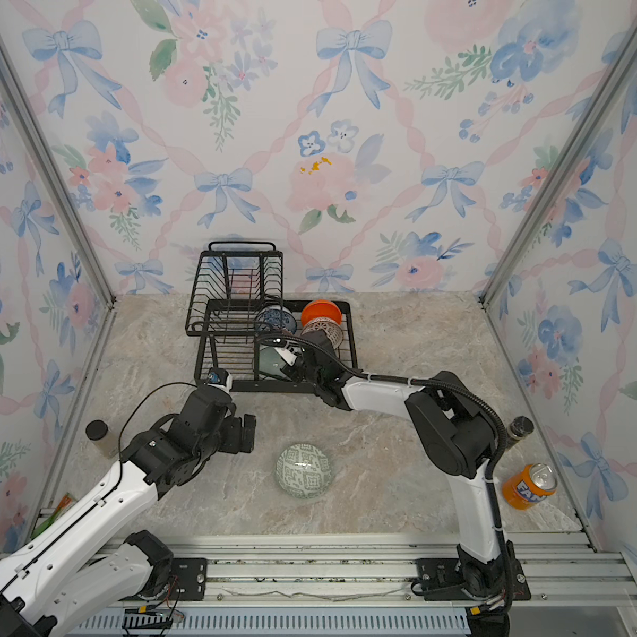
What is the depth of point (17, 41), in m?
0.753
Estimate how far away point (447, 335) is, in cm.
114.4
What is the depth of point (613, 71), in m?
0.776
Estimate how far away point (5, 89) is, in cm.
78.0
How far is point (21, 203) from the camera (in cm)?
85.4
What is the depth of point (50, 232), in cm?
96.8
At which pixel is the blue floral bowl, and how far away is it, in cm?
(271, 316), 110.5 cm
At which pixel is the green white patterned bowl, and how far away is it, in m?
(303, 471), 0.879 m
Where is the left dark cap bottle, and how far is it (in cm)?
(95, 429), 84.3 cm
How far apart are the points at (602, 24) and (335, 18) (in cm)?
50.1
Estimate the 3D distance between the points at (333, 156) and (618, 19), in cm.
56.7
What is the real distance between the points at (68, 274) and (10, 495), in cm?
54.8
